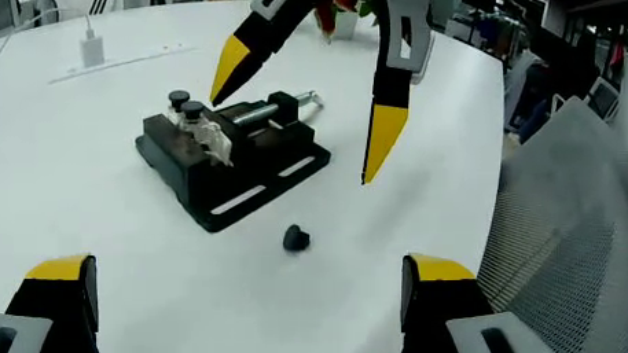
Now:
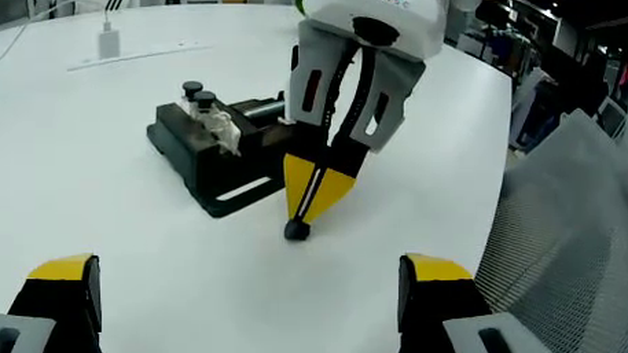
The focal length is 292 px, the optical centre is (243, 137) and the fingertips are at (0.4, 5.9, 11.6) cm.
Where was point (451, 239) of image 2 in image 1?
[450, 236]
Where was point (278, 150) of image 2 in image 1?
[272, 154]
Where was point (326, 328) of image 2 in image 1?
[327, 337]
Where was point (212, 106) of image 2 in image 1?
[200, 116]
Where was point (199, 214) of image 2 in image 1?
[194, 229]
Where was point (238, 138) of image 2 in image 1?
[229, 148]
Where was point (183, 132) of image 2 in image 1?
[172, 146]
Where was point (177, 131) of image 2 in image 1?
[166, 145]
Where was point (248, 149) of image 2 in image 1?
[240, 156]
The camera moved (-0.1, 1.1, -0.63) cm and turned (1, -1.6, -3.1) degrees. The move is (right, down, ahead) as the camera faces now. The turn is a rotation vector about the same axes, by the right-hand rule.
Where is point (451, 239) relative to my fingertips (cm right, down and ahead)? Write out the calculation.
Match in image 1: (450, 236)
Lens distortion: too large to triangulate
Estimated depth ≈ 19.7 cm
Right of the camera ≈ 18.3 cm
Down from the camera ≈ 9.0 cm
From the fingertips = (right, down, depth) − fingertips = (18.3, 9.0, 19.7) − (0.4, 5.9, 11.6) = (17.9, 3.1, 8.1) cm
Is that point where the fingertips would close? no
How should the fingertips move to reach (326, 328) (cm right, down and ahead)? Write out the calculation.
Match in image 1: (327, 337)
Lens distortion: too large to triangulate
Estimated depth ≈ 13.7 cm
Right of the camera ≈ 4.8 cm
Down from the camera ≈ 11.0 cm
From the fingertips = (right, down, depth) − fingertips = (4.8, 11.0, 13.7) − (0.4, 5.9, 11.6) = (4.4, 5.1, 2.1) cm
Is that point where the fingertips would close? no
